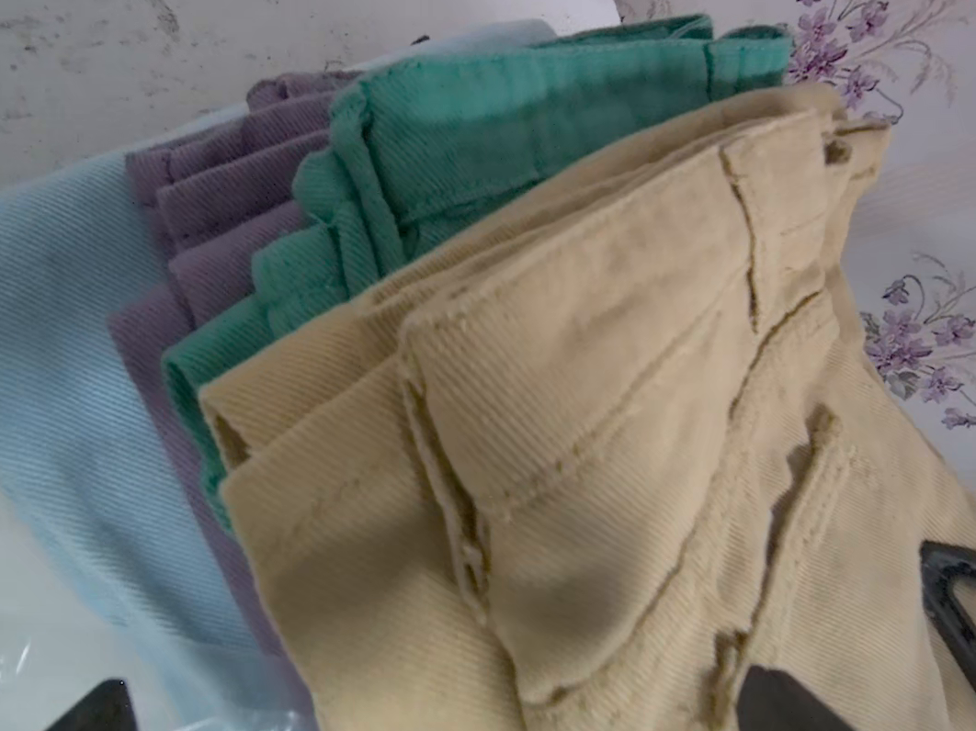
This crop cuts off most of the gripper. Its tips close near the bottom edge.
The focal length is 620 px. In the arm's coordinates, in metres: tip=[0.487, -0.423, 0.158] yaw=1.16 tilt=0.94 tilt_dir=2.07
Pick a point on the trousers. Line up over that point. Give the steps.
Trousers: pixel (579, 432)
Where the gripper would land: (375, 677)
Offset right in the image ≈ 0.017 m
Offset up in the image ≈ 0.039 m
Image right, in the arm's axes = (cos(yaw), sin(yaw)) = (cos(1.16), sin(1.16)) = (0.399, 0.917)
Image up, in the arm's axes = (-sin(yaw), cos(yaw)) = (-0.917, 0.399)
Move = offset right × image right + offset up × image up = 0.017 × (0.399, 0.917) + 0.039 × (-0.917, 0.399) = (-0.029, 0.031) m
Target = tip + move = (0.487, -0.423) + (-0.029, 0.031) = (0.458, -0.392) m
Distance to move = √((-0.029)² + 0.031²) = 0.042 m
Lined up before the move (within 0.02 m)? 0.042 ≥ 0.02, so no
